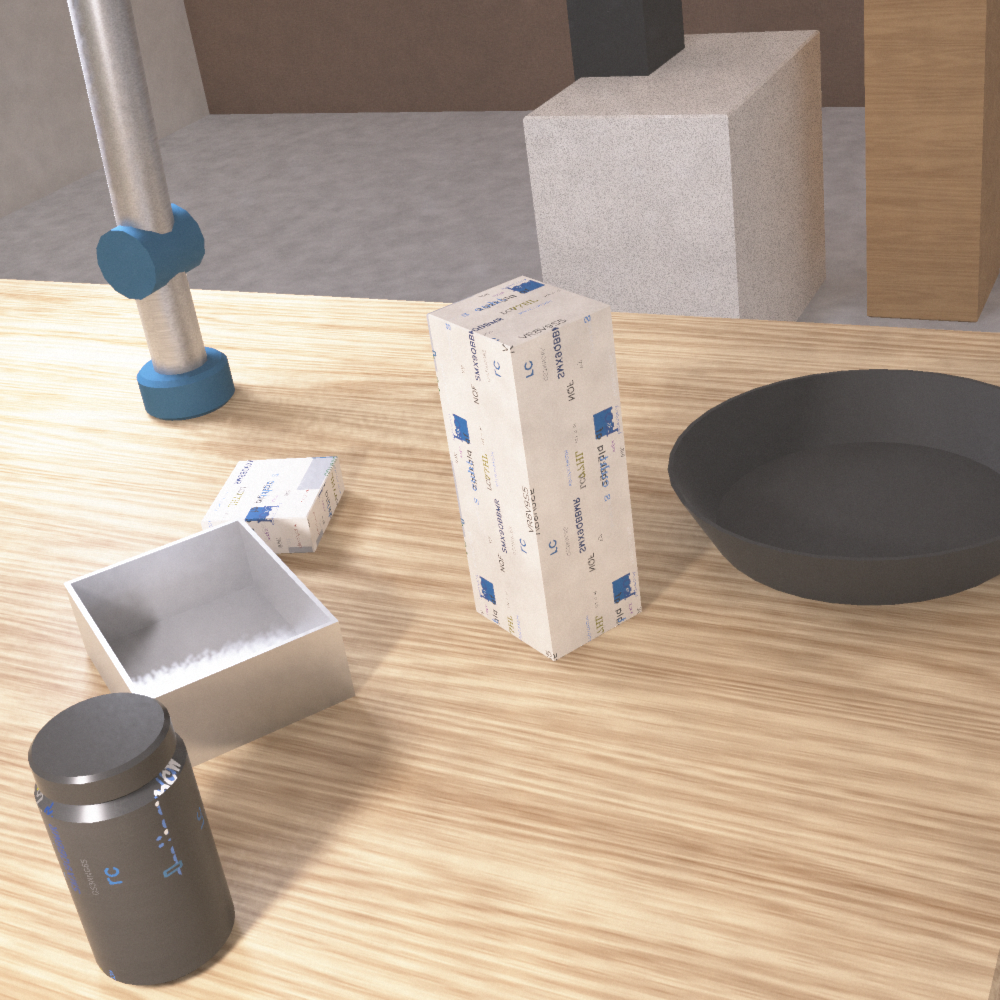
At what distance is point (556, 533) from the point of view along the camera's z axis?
0.775 metres

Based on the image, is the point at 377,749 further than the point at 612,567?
No

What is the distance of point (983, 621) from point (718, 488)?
20.3cm

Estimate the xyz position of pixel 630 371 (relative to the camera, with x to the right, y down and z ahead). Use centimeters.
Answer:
(10.2, -10.0, 112.8)

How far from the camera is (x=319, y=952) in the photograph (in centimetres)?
64.1

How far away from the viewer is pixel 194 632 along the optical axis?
0.878m

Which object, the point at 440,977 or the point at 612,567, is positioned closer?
the point at 440,977

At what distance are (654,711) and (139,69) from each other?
0.616m

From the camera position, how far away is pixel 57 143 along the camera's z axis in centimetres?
429.1

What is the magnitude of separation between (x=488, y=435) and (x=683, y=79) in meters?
1.881

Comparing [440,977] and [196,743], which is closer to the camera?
[440,977]

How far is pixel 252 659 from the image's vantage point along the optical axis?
2.500 feet

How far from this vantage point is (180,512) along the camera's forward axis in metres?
1.023

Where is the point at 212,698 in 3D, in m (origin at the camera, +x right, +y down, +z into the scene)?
(-0.150, 0.104, 0.758)

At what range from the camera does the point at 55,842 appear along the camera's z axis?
1.975ft

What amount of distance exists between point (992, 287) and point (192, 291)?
6.005 ft

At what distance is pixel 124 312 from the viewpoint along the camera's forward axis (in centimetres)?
140.0
